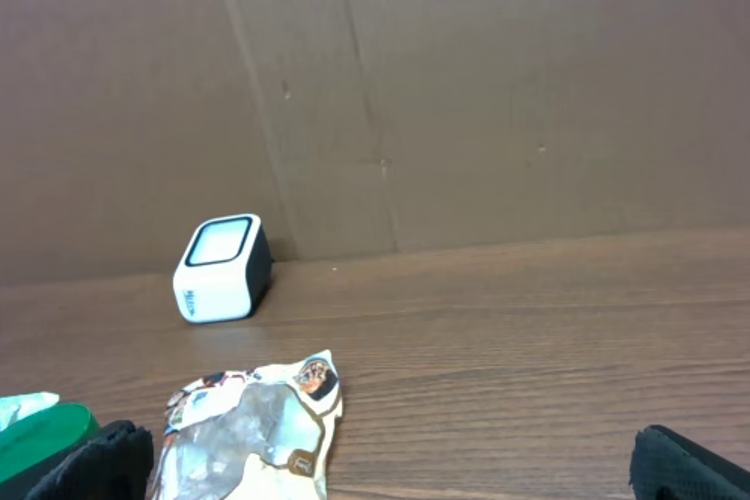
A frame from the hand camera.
The gap between the jaw tips and the snack bag at pixel 252,419 is about 28.9 centimetres.
The sideways correction needed to align the end effector with the green-lidded jar at pixel 62,426 is 20.6 centimetres left.
Along where the gripper points, the separation between its tips and the green-lidded jar at pixel 62,426 is 15.4 centimetres.
